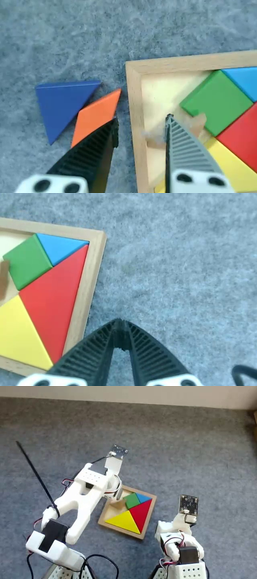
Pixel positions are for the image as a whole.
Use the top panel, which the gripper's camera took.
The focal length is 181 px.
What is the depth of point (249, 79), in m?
0.118
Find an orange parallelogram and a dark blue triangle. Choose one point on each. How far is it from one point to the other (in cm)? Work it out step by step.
Orange parallelogram: pixel (96, 116), depth ≈ 13.1 cm
Dark blue triangle: pixel (60, 100), depth ≈ 12.8 cm
Difference across the image ≈ 2.7 cm
Depth difference = 13.1 - 12.8 = 0.3 cm
Total distance = √(difference across the image² + depth difference²) = √(2.7² + 0.3²) = 2.7 cm
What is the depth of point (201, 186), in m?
0.070
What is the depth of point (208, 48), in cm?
12.4
